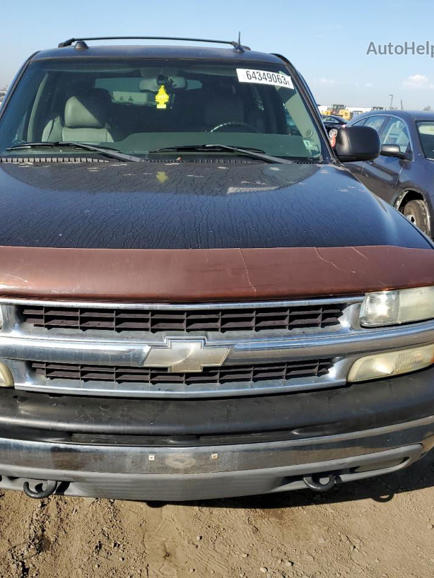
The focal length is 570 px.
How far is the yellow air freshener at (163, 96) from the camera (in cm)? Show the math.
Edge pixels: (162, 83), (162, 109)
Real span ~ 14.3 cm
Apparent span = 109 - 83 = 26 px
Distance = focal length * real span / apparent span = 570 * 14.3 / 26 = 313.5 cm
